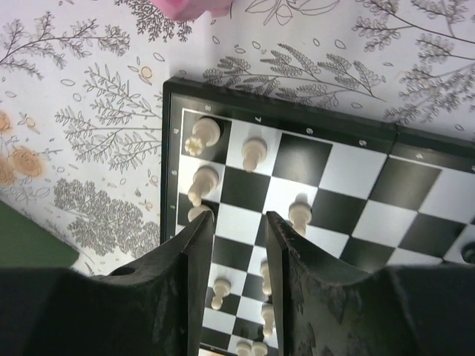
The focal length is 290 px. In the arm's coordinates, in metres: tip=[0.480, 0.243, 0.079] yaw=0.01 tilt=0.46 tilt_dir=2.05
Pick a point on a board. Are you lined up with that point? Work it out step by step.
Board: at (388, 189)
Spot straight below the gripper: (254, 175)
Offset right in the picture ≈ 0.084 m
Offset up in the picture ≈ -0.003 m
Picture right, in the arm's axes = (cos(yaw), sin(yaw)) = (cos(0.01), sin(0.01)) = (1.000, 0.010)
Picture up, in the arm's axes = (-sin(yaw), cos(yaw)) = (-0.010, 1.000)
Move = offset right * picture right + offset up * picture up = 0.084 * (1.000, 0.010) + (-0.003) * (-0.010, 1.000) = (0.084, -0.002) m
Goal = tip + move = (0.480, 0.243) + (0.084, -0.002) = (0.564, 0.241) m
Length of the move = sqrt(0.084^2 + (-0.002)^2) = 0.084 m
Lined up (within 0.02 m)? 0.084 >= 0.02, so no
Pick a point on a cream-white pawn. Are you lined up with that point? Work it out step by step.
Cream-white pawn: at (206, 133)
Spot straight below the gripper: (254, 175)
Offset right in the picture ≈ -0.028 m
Offset up in the picture ≈ 0.031 m
Picture right, in the arm's axes = (cos(yaw), sin(yaw)) = (cos(0.01), sin(0.01)) = (1.000, 0.010)
Picture up, in the arm's axes = (-sin(yaw), cos(yaw)) = (-0.010, 1.000)
Move = offset right * picture right + offset up * picture up = -0.028 * (1.000, 0.010) + 0.031 * (-0.010, 1.000) = (-0.028, 0.031) m
Goal = tip + move = (0.480, 0.243) + (-0.028, 0.031) = (0.452, 0.274) m
Length of the move = sqrt((-0.028)^2 + 0.031^2) = 0.042 m
Lined up (within 0.02 m)? 0.042 >= 0.02, so no
